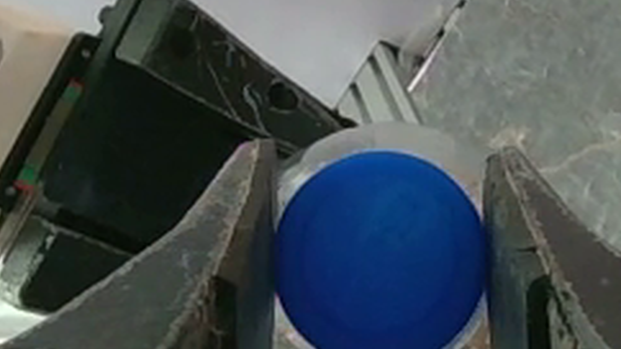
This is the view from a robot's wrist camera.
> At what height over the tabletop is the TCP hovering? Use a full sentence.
The fingertips are 30.1 cm off the tabletop.
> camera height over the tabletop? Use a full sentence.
The camera is 37.4 cm above the tabletop.
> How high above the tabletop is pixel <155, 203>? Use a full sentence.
Pixel <155, 203> is 28.7 cm above the tabletop.
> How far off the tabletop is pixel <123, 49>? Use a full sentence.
Relative to the tabletop, the height of pixel <123, 49> is 31.3 cm.
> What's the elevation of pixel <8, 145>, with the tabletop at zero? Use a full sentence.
Measured up from the tabletop, pixel <8, 145> is at 32.9 cm.
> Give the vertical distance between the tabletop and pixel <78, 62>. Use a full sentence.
Relative to the tabletop, the height of pixel <78, 62> is 32.0 cm.
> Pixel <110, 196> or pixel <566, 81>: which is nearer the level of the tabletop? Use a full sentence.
Of pixel <110, 196> and pixel <566, 81>, pixel <566, 81> is lower.
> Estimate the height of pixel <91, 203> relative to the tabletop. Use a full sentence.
Relative to the tabletop, the height of pixel <91, 203> is 30.5 cm.
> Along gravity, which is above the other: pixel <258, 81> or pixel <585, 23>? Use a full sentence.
The one that's higher is pixel <258, 81>.
